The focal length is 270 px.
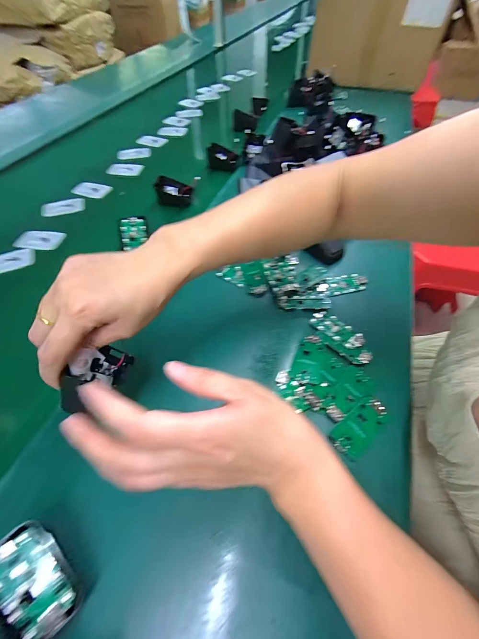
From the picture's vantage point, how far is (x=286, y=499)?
0.168m

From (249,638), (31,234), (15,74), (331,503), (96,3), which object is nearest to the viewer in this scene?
(331,503)

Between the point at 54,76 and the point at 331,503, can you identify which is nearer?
the point at 331,503

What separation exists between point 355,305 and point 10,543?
39.5cm

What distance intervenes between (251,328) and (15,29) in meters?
2.407

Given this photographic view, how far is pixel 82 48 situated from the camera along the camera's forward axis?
160.4 cm

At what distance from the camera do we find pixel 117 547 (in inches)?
8.76

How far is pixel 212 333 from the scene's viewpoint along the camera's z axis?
13.54 inches

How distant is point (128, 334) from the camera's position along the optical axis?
0.215 metres

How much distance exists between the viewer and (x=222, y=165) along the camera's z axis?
0.583m

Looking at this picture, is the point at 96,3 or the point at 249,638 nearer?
the point at 249,638

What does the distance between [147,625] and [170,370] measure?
0.597 feet

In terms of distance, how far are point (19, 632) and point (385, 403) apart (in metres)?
0.329

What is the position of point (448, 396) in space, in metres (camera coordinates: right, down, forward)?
(0.150, 0.055, 0.194)

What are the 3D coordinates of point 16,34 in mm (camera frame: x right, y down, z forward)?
(-1284, -1639, 1559)

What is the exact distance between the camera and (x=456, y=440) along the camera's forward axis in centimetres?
18.7

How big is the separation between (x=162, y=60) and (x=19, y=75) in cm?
71.9

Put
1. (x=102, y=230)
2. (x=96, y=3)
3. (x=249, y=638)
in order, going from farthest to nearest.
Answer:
1. (x=96, y=3)
2. (x=102, y=230)
3. (x=249, y=638)

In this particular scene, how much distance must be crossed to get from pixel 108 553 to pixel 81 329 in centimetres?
18.4

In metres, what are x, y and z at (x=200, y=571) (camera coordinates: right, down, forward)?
(-0.031, 0.202, 0.217)

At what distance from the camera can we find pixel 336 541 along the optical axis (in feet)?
0.530

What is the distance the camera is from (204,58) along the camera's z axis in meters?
1.282

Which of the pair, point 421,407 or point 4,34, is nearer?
point 421,407
